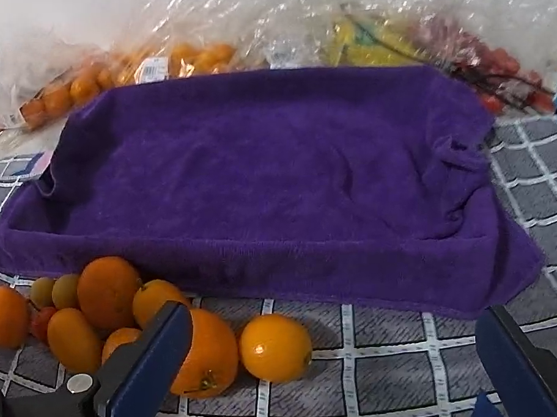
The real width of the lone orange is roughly 1.3 in.
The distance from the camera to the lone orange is 6.2 in.
